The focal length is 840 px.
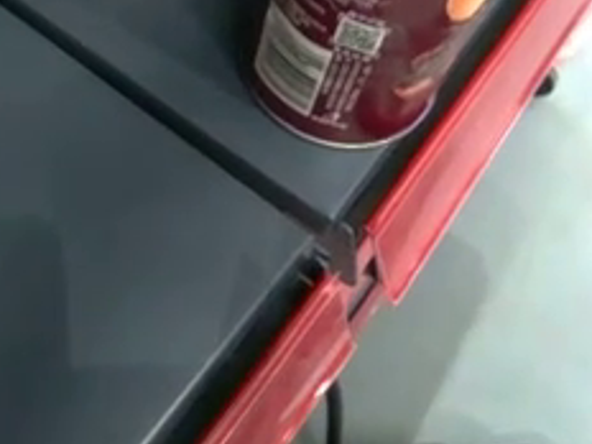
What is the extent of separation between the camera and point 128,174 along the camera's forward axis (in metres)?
0.255

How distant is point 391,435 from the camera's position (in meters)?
1.167

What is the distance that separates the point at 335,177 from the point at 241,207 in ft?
0.106

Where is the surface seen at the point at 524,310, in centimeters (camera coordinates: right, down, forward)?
(33.8, 13.0, 129.3)

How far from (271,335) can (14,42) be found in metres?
0.127

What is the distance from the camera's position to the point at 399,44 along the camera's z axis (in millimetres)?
231

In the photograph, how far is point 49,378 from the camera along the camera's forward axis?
224 mm

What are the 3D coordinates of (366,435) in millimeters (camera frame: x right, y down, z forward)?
(92, 283, 1158)

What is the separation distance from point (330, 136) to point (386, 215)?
1.22 inches

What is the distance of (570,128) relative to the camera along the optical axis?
4.803ft

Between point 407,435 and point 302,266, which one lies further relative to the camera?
point 407,435

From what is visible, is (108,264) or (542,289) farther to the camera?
(542,289)

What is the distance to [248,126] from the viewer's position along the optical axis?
26.9 centimetres

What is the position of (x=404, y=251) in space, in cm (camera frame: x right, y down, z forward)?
(3.6, 1.0, 28.9)

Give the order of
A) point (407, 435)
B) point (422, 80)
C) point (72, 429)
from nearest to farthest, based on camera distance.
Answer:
1. point (72, 429)
2. point (422, 80)
3. point (407, 435)

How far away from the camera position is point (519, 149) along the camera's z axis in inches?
55.87

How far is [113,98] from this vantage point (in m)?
0.265

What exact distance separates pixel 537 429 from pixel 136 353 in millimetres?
1084

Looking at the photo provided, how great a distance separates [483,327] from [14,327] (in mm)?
1100

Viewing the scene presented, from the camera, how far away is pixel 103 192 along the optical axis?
250 millimetres

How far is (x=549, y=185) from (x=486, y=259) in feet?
0.629

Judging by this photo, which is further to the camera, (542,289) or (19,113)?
(542,289)

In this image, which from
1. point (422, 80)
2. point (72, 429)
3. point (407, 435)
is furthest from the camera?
point (407, 435)
